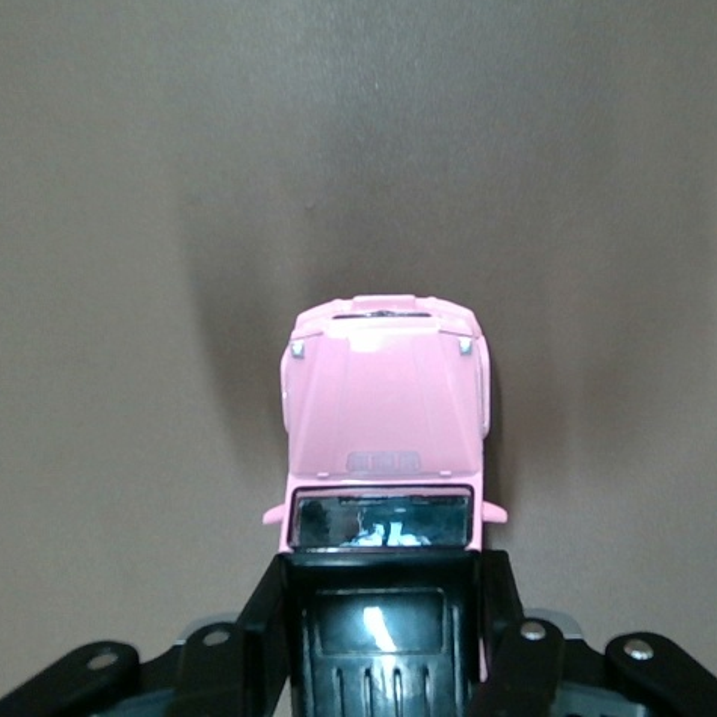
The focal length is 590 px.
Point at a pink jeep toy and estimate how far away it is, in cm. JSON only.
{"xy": [385, 378], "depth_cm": 12.8}
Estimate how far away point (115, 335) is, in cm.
17.0
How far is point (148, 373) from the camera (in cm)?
17.2
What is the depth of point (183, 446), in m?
0.176
